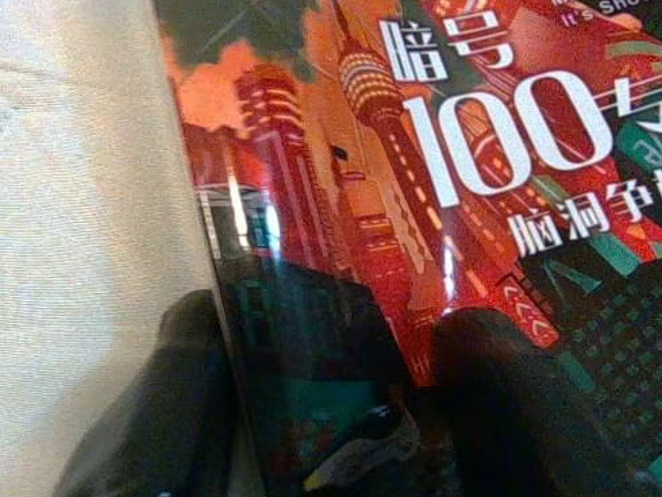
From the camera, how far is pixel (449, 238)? 11 cm.
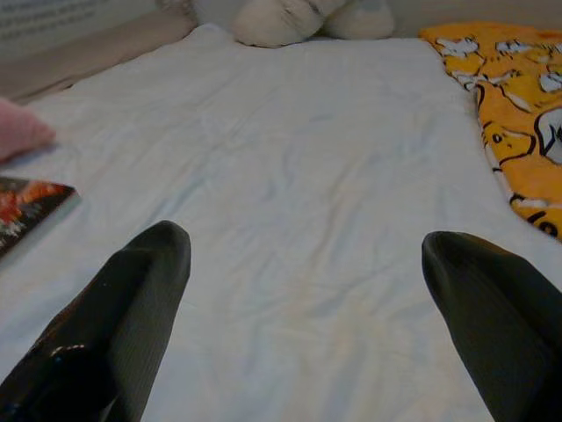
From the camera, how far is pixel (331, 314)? 27 cm.
